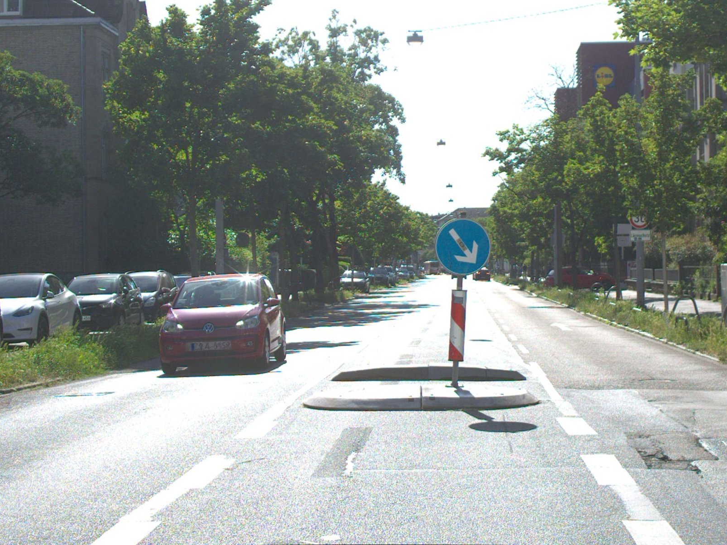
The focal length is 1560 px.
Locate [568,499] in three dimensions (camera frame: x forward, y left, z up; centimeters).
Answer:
(981, -129, -142)

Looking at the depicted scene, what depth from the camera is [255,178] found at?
39.6m

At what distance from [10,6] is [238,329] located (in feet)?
177

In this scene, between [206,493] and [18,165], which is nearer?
[206,493]

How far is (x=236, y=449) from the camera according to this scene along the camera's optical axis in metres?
12.7

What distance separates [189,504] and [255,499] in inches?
17.6

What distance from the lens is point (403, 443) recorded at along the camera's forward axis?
12.9 m

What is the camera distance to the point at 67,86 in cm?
6247

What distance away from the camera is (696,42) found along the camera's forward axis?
23801 mm

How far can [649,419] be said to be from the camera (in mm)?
14766

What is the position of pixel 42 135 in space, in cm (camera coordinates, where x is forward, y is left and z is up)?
(6137, 1263, 535)

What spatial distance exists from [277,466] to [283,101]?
2583 cm

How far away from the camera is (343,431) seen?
46.1 feet

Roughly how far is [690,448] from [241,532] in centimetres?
456

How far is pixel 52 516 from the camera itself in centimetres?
948

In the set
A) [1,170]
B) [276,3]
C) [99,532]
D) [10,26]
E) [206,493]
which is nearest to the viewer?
[99,532]

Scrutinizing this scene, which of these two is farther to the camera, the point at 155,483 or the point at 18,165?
the point at 18,165

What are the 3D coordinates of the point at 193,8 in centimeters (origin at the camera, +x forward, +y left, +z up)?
(3815, 415, 643)

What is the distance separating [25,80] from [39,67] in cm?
1283

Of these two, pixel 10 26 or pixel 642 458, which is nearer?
pixel 642 458

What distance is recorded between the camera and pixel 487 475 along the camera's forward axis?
11.1 m

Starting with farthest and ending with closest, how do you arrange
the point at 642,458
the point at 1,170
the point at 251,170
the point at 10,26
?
the point at 10,26, the point at 1,170, the point at 251,170, the point at 642,458

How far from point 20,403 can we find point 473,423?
6141mm
